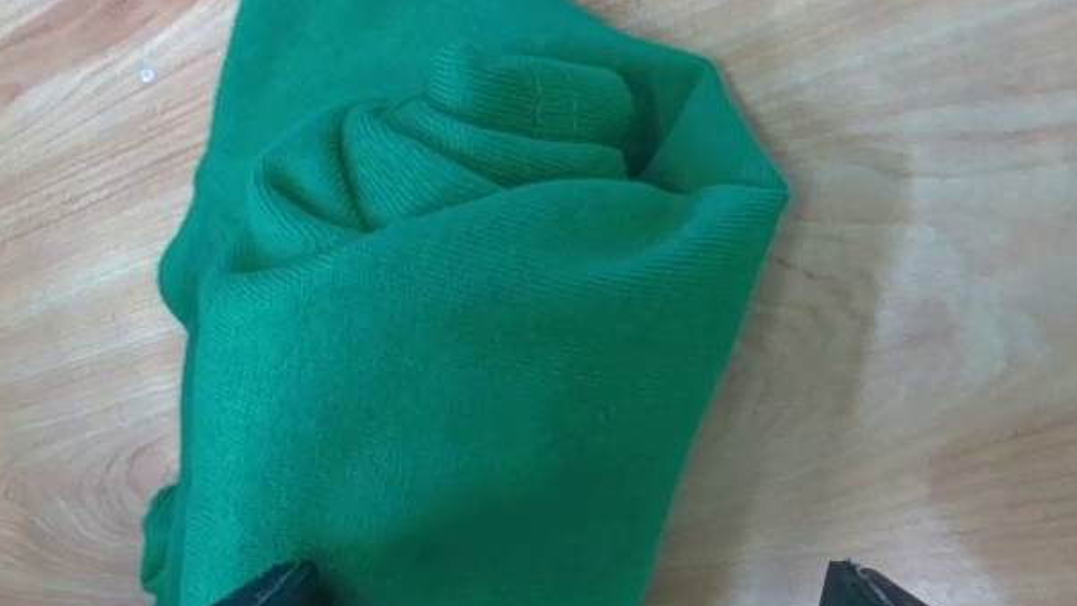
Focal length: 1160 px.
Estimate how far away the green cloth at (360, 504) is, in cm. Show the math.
Real span ≈ 6.8 cm
Endpoints: (182, 444), (640, 600)
Apparent span = √((640 - 182)² + (600 - 444)²) = 484 px
Distance = focal length · real span / apparent span = 1160 · 6.8 / 484 = 16.3 cm
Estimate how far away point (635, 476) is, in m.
0.160
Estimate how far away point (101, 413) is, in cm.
26.2
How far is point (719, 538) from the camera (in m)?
0.188
